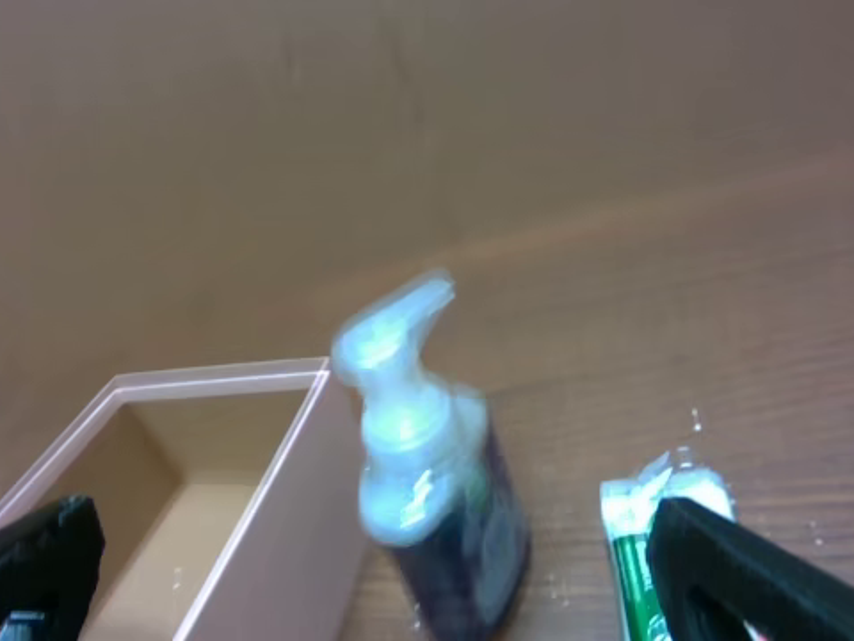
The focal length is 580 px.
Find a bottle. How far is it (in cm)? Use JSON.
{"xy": [440, 510], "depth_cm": 23.2}
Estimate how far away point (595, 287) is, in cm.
47.5
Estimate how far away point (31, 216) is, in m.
0.730
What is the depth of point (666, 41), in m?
0.493
